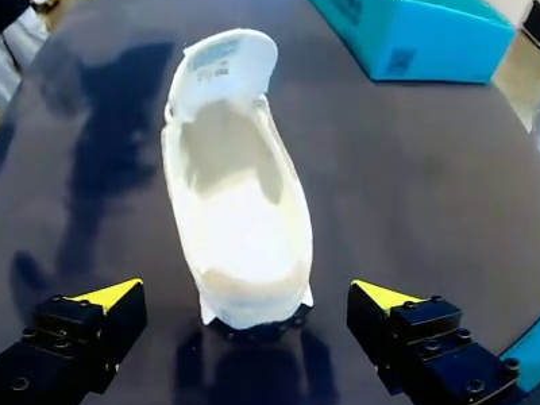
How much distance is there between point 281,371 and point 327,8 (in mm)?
565

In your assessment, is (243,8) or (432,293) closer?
(432,293)

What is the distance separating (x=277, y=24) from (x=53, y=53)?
480 millimetres

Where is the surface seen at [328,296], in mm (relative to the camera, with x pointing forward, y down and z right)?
(242, 84, 53)

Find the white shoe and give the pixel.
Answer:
(236, 176)

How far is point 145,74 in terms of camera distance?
1.202 ft

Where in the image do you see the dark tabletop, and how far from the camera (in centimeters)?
[419,161], 31.4 centimeters

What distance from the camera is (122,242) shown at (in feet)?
0.829

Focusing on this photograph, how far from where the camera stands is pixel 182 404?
191mm

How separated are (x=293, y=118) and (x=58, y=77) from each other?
1.403 feet

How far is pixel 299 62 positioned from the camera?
15.25 inches

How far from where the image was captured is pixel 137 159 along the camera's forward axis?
297mm

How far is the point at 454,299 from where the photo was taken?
24.0 cm

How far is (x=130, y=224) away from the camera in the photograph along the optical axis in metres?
0.262

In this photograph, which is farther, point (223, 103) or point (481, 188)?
point (481, 188)

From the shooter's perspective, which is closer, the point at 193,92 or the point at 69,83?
the point at 193,92

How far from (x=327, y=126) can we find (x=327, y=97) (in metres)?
0.052

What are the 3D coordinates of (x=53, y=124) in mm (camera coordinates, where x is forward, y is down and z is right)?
(319, -110, -319)

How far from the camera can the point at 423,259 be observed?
0.259 meters
